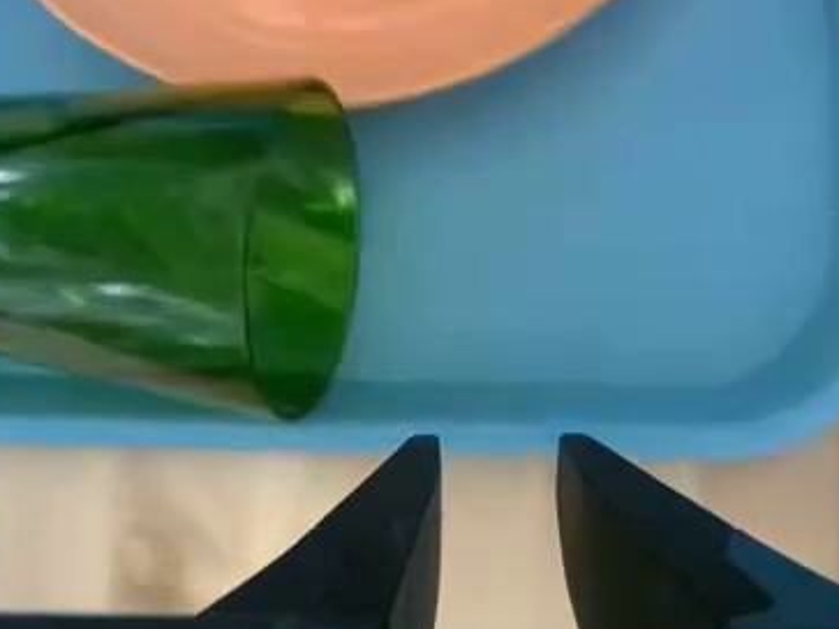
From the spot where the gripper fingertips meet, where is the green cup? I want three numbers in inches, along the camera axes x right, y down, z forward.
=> (-3.5, -1.8, 3.0)
